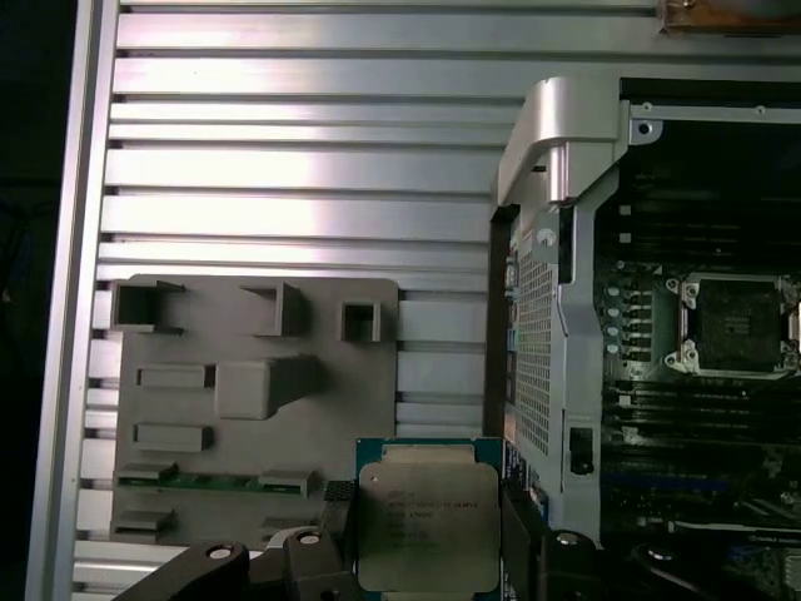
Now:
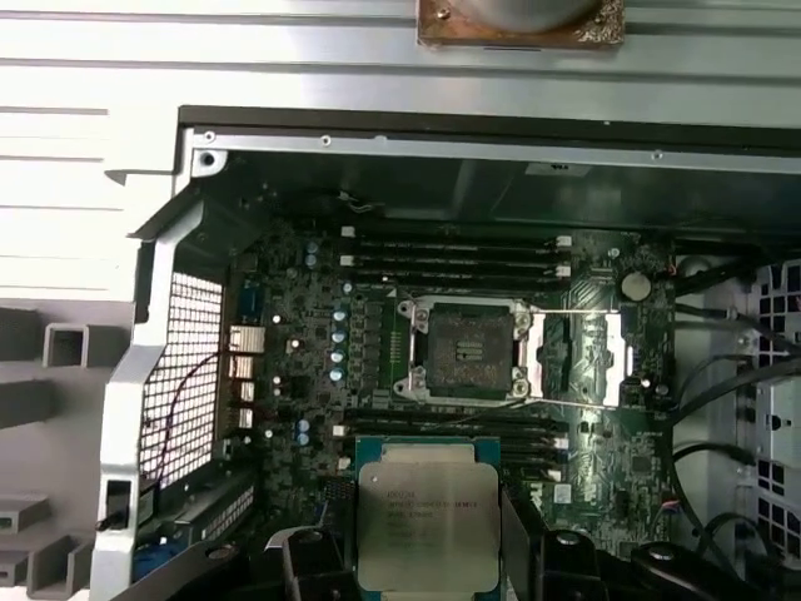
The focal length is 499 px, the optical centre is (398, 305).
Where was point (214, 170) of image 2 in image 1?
[651, 139]
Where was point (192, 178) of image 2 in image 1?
[629, 146]
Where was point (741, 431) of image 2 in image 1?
out of view
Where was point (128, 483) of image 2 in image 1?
[588, 430]
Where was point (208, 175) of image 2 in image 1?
[644, 144]
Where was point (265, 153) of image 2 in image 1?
[692, 124]
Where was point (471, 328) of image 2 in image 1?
[738, 304]
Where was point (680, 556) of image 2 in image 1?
on the gripper
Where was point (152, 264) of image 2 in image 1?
[571, 229]
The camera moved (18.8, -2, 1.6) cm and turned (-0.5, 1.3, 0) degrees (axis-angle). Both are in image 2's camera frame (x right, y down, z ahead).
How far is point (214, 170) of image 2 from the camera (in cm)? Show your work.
Match in image 1: (651, 139)
Lens distortion: small
Corrected for the turn = (651, 139) rotated by (0.5, -1.3, 0) degrees = (638, 136)
Shift in x = 638 - 214 = 424 px
Pixels from centre = 638 - 398 = 240 px
Depth = (focal length * move right - pixels from centre * move ahead) / shift = (499 * 18.8 - 240 * 1.6) / 424 = (9381.2 - 384) / 424 = 8997.2 / 424 = 21.2 cm
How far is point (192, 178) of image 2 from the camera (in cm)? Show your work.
Match in image 1: (629, 146)
Lens distortion: small
Corrected for the turn = (629, 146) rotated by (0.5, -1.3, 0) degrees = (616, 143)
Shift in x = 616 - 192 = 424 px
Pixels from centre = 616 - 398 = 218 px
Depth = (focal length * move right - pixels from centre * move ahead) / shift = (499 * 18.8 - 218 * 1.6) / 424 = (9381.2 - 348.8) / 424 = 9032.4 / 424 = 21.3 cm
